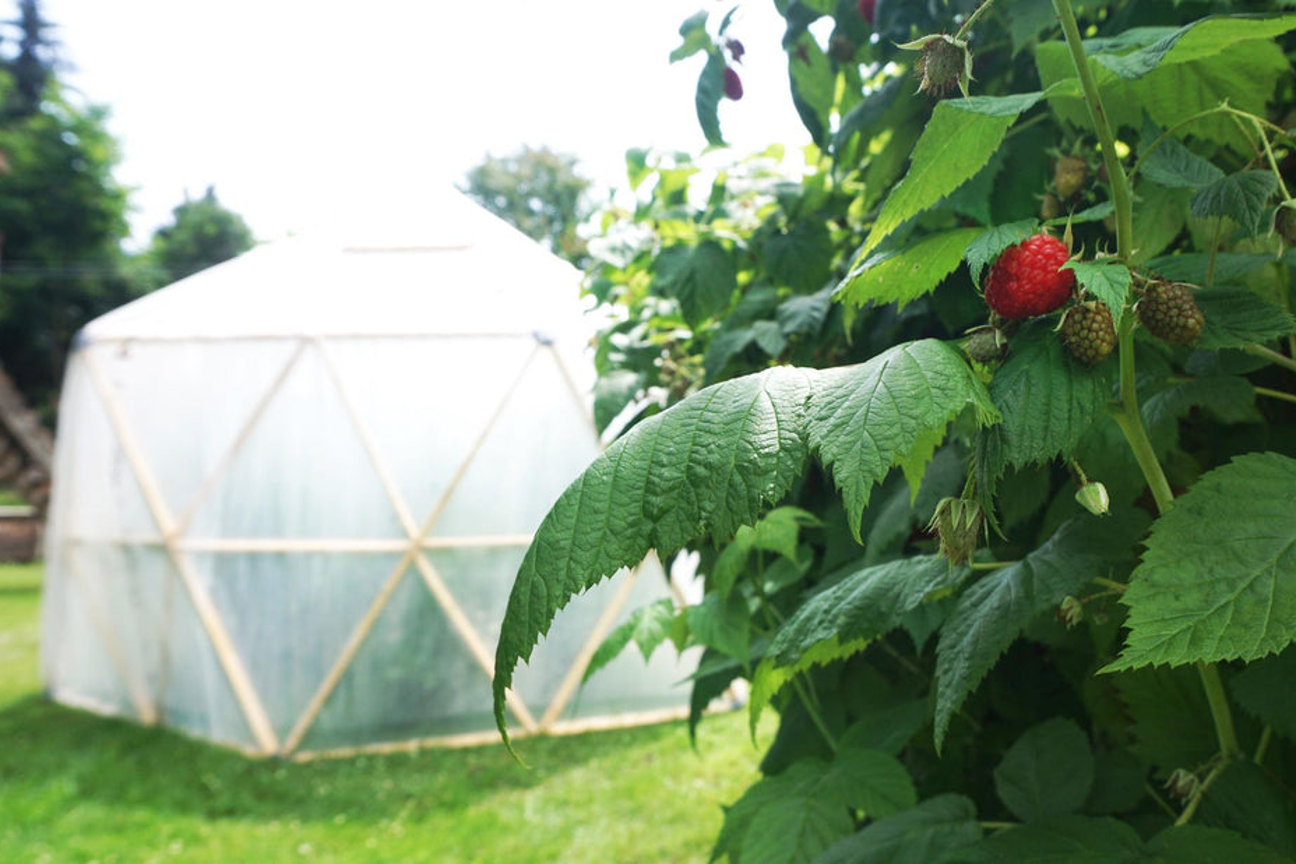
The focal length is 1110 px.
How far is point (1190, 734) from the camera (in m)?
0.310
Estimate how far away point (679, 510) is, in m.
0.241
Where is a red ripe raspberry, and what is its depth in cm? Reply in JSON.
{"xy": [1029, 278], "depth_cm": 25.0}
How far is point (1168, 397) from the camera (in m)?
0.295
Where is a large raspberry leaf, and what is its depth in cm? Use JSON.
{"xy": [738, 468], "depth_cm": 24.1}
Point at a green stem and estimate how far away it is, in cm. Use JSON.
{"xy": [1136, 418], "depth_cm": 25.5}
